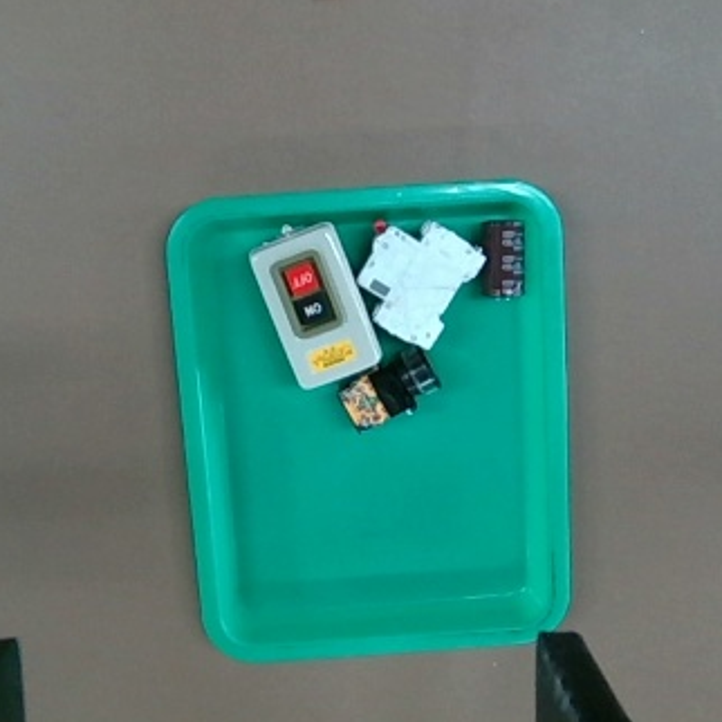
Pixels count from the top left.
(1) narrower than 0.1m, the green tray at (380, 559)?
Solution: No.
